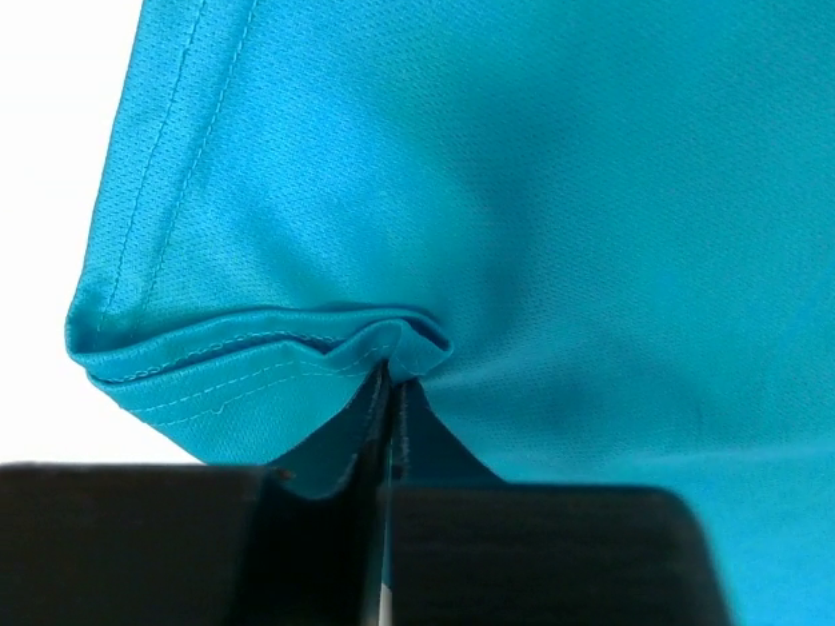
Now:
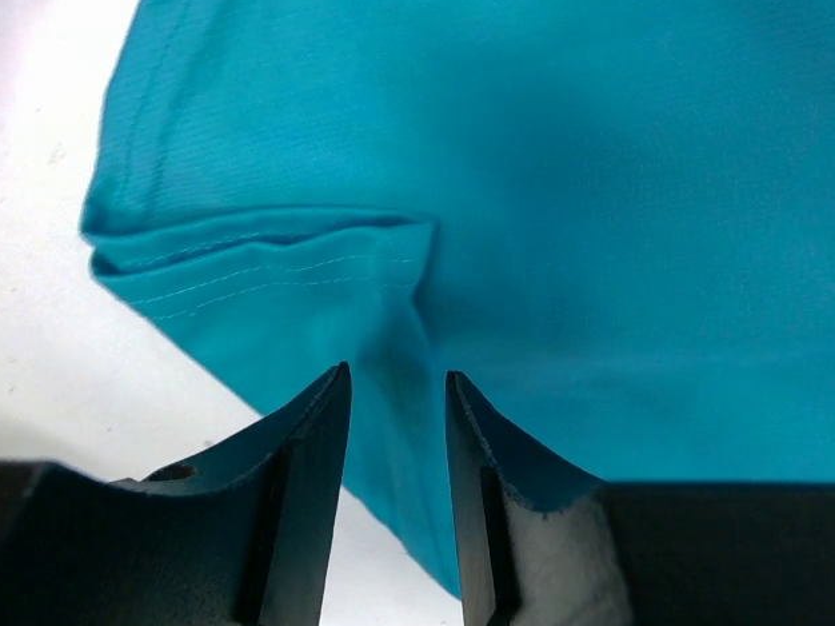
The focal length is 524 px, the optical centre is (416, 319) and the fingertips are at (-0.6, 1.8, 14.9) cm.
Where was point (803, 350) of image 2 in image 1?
[808, 439]
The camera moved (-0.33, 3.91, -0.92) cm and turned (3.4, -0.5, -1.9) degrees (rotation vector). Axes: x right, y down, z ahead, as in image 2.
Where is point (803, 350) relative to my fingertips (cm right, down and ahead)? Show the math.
Match in image 1: (808, 439)
Lens distortion: small
Corrected for the turn = (808, 439) rotated by (-3.4, 0.5, 1.9) degrees = (817, 487)
Shift in y = 487 - 350 = 137 px
Pixels from centre = 487 - 319 = 168 px
Depth = (focal length * move down - pixels from centre * move ahead) / shift = (524 * 3.91 - 168 * (-0.92)) / 137 = (2048.84 - (-154.56)) / 137 = 2203.4 / 137 = 16.1 cm
Right of the camera ~ 12.1 cm
Down from the camera ~ 1.0 cm
From the fingertips = (right, down, depth) - fingertips = (12.1, 1.0, 16.1) - (-0.6, 1.8, 14.9) = (12.7, -0.8, 1.2) cm
Is that point where the fingertips would close? no
